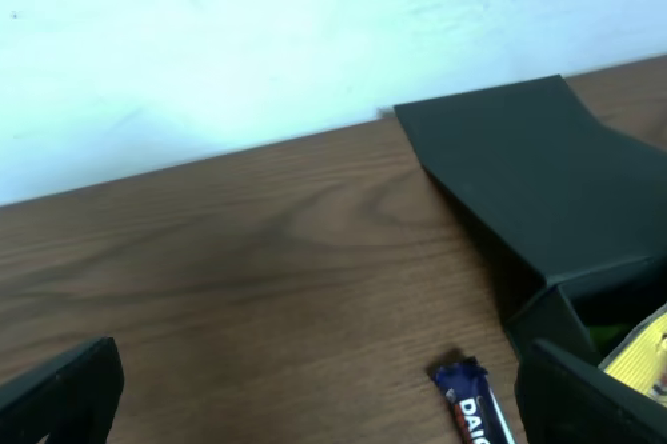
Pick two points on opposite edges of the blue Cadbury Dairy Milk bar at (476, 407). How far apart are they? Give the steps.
Actual span ≈ 3.0 cm
Edges: (455, 416), (496, 400)
Apparent span = sqrt((496 - 455)^2 + (416 - 400)^2) = 44 px
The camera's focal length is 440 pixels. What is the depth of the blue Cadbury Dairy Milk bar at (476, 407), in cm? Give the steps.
Distance = focal length * actual span / apparent span = 440 * 3.0 / 44 = 30.0 cm
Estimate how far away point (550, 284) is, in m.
0.267
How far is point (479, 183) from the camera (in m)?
0.376
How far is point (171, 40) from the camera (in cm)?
35.4
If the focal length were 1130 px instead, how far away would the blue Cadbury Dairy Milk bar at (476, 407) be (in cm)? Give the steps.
Distance = focal length * actual span / apparent span = 1130 * 3.0 / 44 = 77.0 cm
